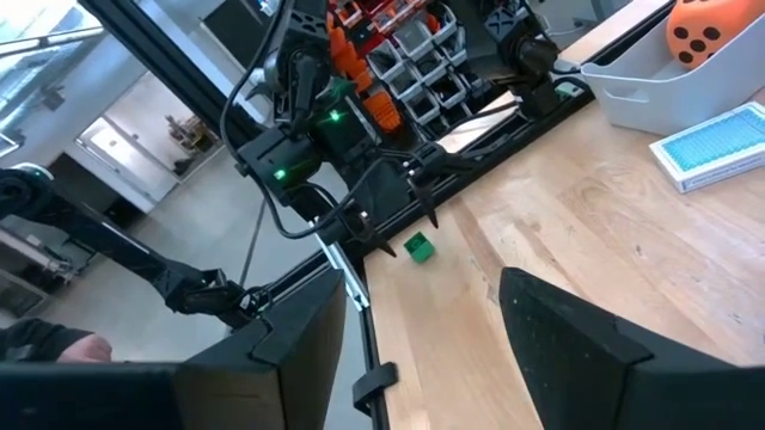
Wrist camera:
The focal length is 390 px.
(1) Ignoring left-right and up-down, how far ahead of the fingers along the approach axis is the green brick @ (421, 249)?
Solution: 37.3 cm.
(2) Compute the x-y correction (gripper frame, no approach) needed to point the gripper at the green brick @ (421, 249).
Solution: 3.8 cm right, 16.5 cm down.
